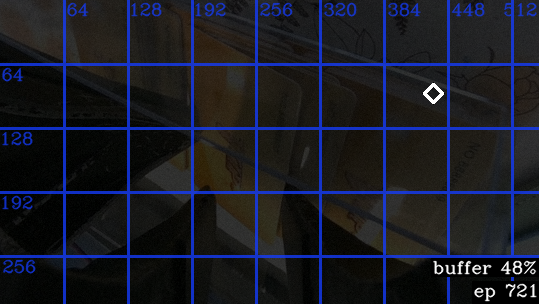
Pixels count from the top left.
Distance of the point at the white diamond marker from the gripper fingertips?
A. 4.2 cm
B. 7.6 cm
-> B
